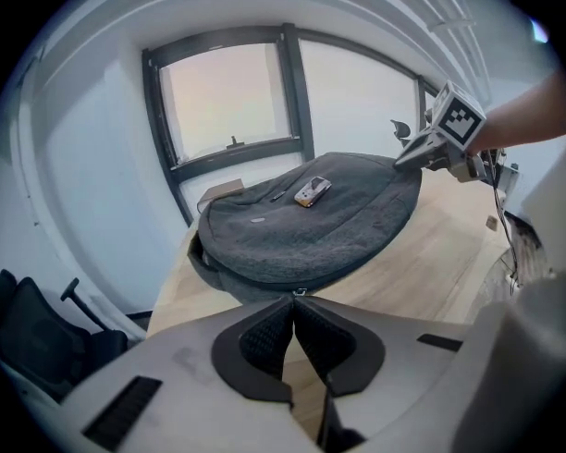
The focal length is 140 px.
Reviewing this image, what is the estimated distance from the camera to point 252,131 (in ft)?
2.606

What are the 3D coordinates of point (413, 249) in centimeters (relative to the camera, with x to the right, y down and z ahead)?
(18.4, 3.2, 15.0)

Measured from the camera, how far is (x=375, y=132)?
94.4cm

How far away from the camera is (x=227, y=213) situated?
248 millimetres

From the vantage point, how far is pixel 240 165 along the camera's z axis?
83.6cm

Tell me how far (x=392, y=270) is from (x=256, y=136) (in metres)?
0.982

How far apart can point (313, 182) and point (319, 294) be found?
7.77 inches

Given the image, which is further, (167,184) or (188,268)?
(167,184)

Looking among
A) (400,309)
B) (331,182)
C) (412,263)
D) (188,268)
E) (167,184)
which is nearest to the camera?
(400,309)

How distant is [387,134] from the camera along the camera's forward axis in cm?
97.5

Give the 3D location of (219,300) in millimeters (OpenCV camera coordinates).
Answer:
(-76, 89, 148)

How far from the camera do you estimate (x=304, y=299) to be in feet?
0.323

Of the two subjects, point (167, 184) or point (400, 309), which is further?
point (167, 184)

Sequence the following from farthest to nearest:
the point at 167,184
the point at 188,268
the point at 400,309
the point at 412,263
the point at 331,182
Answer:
the point at 167,184 > the point at 331,182 > the point at 188,268 > the point at 412,263 > the point at 400,309

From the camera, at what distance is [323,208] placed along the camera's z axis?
0.222 metres

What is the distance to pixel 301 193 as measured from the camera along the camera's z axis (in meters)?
0.252

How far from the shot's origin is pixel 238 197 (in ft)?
0.985

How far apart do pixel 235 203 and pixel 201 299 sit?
0.619ft

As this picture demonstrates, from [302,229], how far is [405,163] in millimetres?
238

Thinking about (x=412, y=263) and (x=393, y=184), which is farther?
(x=393, y=184)

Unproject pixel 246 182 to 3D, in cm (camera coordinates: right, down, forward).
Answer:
(-24.5, -29.4, 89.9)

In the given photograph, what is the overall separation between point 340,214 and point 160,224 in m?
0.779

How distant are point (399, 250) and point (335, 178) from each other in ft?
0.558
